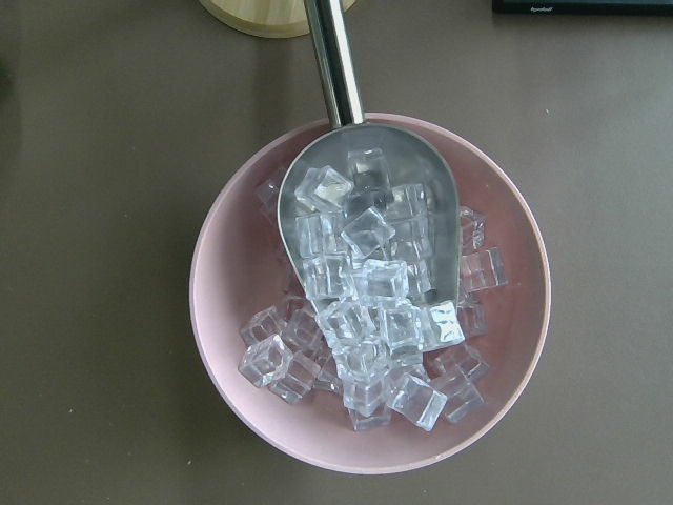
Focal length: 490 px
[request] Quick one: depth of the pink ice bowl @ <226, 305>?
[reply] About 11.9 inches.
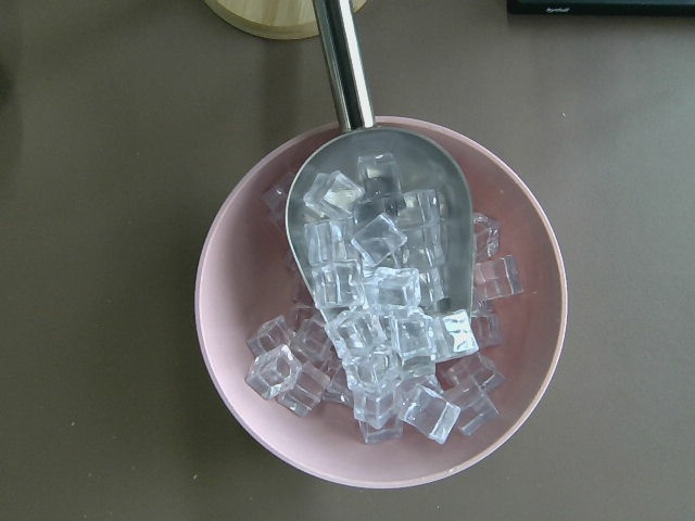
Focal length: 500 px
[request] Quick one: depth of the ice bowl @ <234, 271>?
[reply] About 11.8 inches.
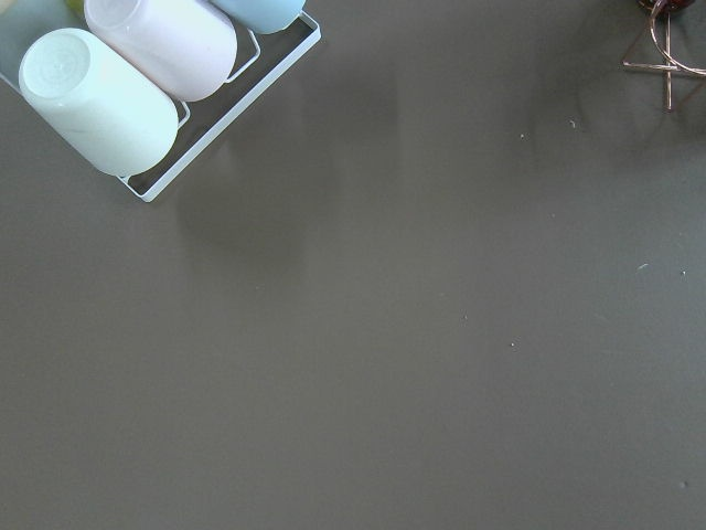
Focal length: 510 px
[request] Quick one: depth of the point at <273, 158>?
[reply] About 18.2 inches.
